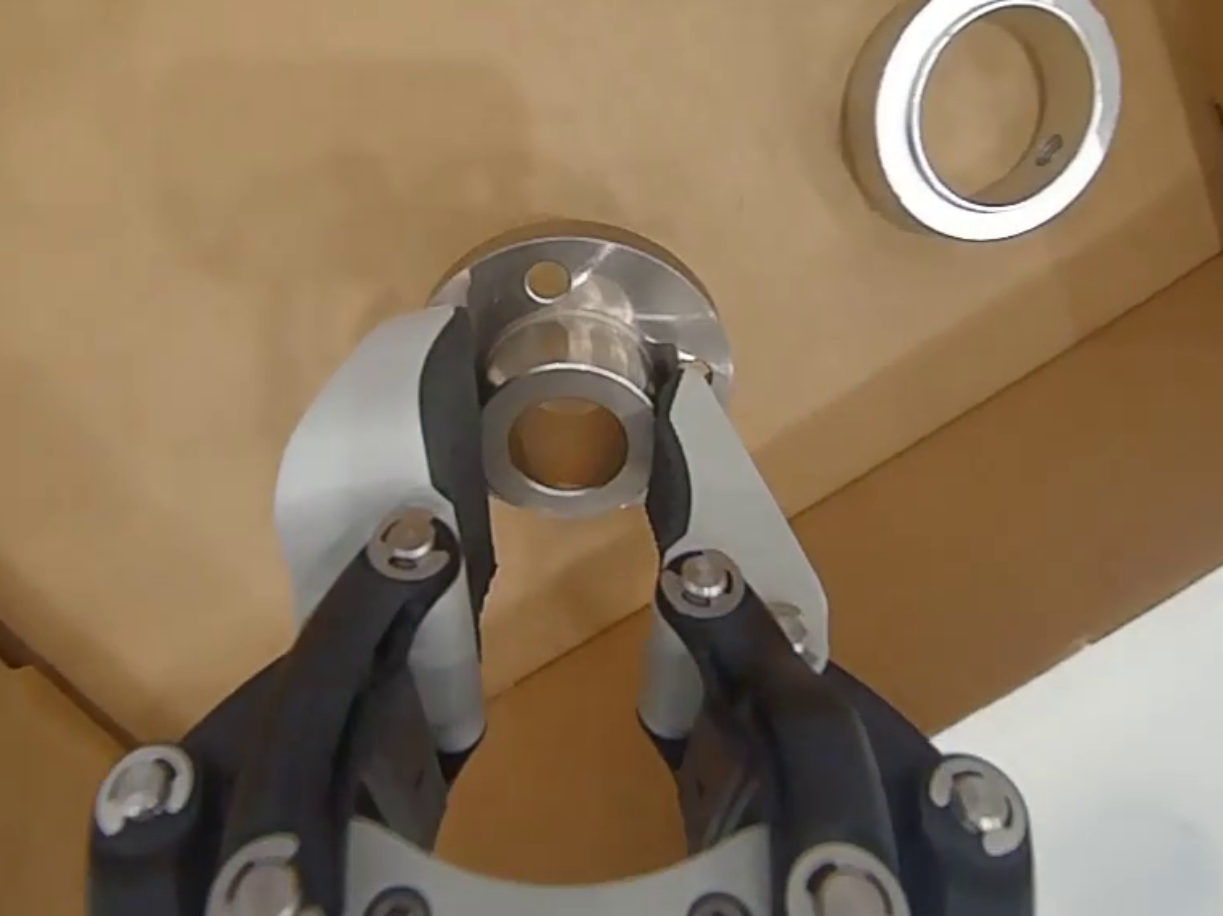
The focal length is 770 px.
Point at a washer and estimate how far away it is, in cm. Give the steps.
Pixel: (1052, 13)
Opposite edges: (855, 173), (1115, 46)
Size in pixels = sqrt((1115 - 855)^2 + (173 - 46)^2) = 289 px
Physical size: about 5.2 cm
Depth = focal length * physical size / size in pixels = 770 * 5.2 / 289 = 13.9 cm
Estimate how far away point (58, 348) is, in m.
0.153
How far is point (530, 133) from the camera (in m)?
0.149
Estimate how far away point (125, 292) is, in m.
0.151
